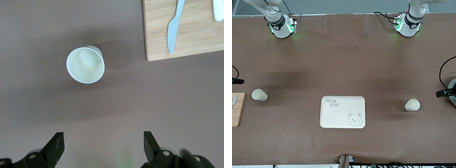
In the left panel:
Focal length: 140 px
For a straight-on approach to the pale grey-blue plastic knife at (174,26), shift the end effector 15.1 centimeters to the right and 17.4 centimeters up.
To aim the arm at the light wooden cutting board at (189,39), jog it 19.2 centimeters to the right and 14.8 centimeters up.
Ignoring sideways offset, the light wooden cutting board at (189,39) is ahead of the fingertips along the gripper's axis by 16.8 centimeters.
The forward offset of the pale grey-blue plastic knife at (174,26) from the gripper's fingertips along the approach axis is 15.9 centimeters.
